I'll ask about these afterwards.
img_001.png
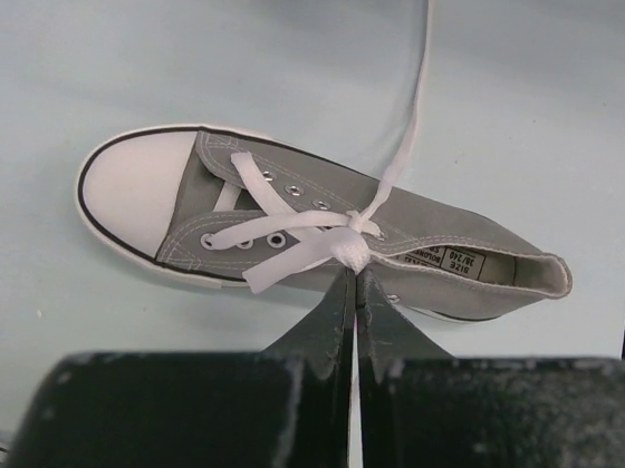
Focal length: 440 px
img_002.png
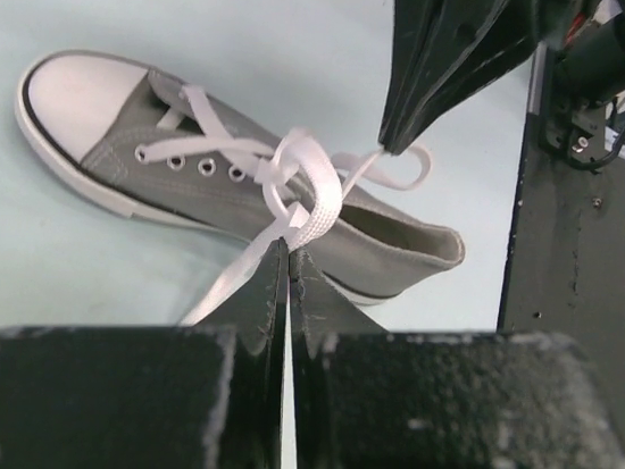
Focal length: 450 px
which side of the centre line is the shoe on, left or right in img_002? left
